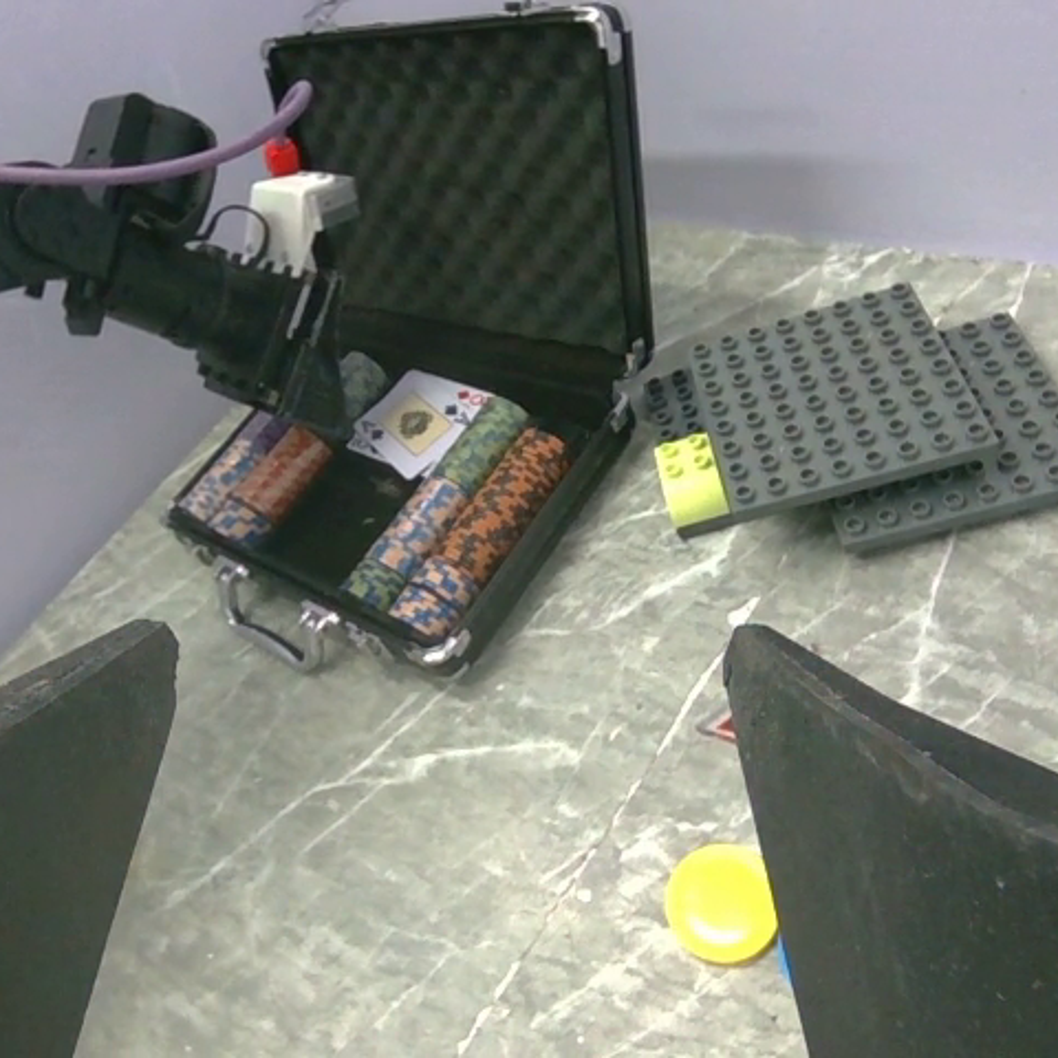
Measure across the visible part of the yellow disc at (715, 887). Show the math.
True size ≈ 4.9 cm
Endpoints: (706, 846), (732, 964)
Size in pixels = √((732 − 706)² + (964 − 846)²) = 121 px
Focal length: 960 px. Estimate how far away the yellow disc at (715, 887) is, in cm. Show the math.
Depth = focal length × true size ÷ size in pixels = 960 × 4.9 ÷ 121 = 38.9 cm
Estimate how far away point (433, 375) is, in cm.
68.9
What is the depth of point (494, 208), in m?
0.610
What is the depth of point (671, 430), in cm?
58.7
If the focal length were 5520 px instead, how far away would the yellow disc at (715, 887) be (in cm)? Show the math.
Depth = focal length × true size ÷ size in pixels = 5520 × 4.9 ÷ 121 = 223.5 cm
